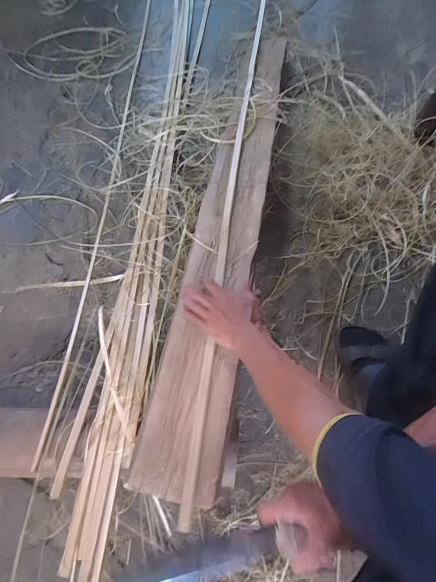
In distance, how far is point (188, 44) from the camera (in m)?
0.99

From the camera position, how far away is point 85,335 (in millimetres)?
632

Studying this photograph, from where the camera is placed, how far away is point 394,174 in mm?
736

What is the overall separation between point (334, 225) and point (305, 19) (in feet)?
2.26

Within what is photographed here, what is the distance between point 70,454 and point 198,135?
2.204ft

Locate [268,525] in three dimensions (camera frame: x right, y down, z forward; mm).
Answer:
(56, 261, 359)

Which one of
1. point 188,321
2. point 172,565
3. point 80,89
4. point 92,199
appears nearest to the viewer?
point 172,565

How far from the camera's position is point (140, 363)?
528mm

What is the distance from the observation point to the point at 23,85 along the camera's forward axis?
89.3 centimetres

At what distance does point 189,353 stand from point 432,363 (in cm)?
33.8

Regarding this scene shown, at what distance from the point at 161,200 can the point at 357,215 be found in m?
0.43

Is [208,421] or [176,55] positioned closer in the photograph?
[208,421]

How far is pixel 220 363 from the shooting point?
1.577 ft

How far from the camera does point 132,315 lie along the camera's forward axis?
541 mm

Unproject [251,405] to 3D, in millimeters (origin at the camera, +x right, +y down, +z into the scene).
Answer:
(61, 208, 584)

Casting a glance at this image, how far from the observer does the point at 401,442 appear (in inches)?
8.43

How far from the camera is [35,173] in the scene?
0.78 m

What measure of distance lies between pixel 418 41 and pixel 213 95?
0.70 m

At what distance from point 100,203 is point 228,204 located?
0.32 m

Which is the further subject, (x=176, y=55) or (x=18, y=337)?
(x=176, y=55)

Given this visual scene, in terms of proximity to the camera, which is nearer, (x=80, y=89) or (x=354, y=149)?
(x=354, y=149)

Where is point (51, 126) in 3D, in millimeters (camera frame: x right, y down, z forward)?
(-436, -429, 844)

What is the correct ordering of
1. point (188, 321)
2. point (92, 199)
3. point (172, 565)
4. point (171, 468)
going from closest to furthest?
point (172, 565)
point (171, 468)
point (188, 321)
point (92, 199)
